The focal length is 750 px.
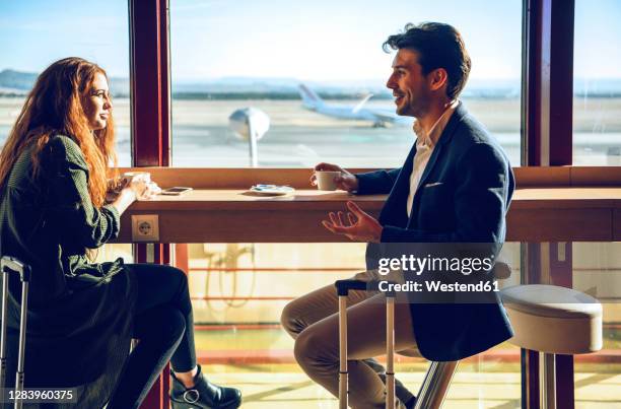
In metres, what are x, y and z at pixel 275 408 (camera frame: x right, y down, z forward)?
(-0.14, 0.82, 3.04)

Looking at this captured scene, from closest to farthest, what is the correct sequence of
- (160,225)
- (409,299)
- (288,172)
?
(409,299)
(160,225)
(288,172)

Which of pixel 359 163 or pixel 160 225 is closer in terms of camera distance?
pixel 160 225

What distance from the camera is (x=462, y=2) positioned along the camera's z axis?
9.80ft

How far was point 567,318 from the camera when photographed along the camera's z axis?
201 centimetres

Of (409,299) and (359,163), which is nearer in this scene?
(409,299)

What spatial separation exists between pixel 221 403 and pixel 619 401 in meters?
1.63

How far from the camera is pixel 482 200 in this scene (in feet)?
5.95

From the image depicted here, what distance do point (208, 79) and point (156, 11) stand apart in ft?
1.07

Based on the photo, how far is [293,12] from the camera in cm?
300

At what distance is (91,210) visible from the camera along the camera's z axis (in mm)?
1995

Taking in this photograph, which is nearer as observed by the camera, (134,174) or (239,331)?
(134,174)

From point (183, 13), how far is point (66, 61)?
35.2 inches

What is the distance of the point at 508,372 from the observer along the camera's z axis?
121 inches

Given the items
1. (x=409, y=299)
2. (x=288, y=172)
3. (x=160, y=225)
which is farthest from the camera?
(x=288, y=172)

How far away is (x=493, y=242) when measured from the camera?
1832 mm

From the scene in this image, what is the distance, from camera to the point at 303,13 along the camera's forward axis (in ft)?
9.84

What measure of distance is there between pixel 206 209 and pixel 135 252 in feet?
2.06

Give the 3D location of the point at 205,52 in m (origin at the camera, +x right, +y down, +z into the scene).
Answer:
(-0.42, -0.60, 2.98)

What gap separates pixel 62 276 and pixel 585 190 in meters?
1.86

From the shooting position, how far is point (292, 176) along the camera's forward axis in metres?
2.91

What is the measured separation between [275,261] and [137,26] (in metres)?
1.11

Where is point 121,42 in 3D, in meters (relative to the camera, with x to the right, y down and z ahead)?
(-0.73, -0.63, 2.92)
